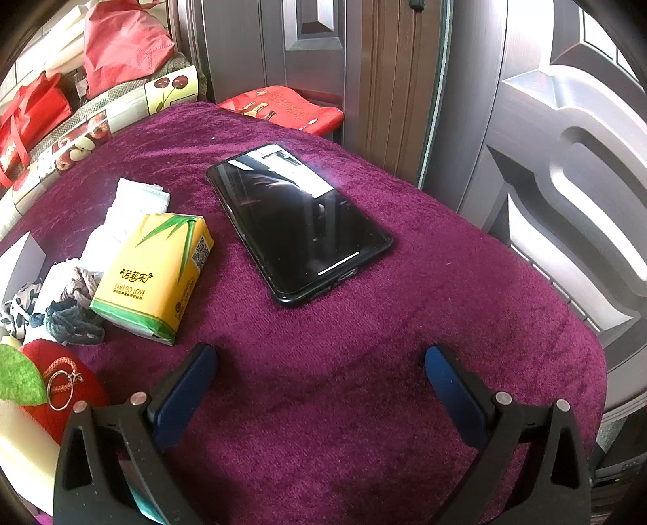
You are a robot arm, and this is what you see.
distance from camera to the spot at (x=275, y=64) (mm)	523
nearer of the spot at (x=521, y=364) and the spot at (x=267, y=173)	spot at (x=521, y=364)
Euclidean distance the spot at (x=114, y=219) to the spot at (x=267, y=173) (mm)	124
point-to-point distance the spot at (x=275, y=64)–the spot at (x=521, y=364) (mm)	819
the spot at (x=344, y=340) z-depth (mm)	113
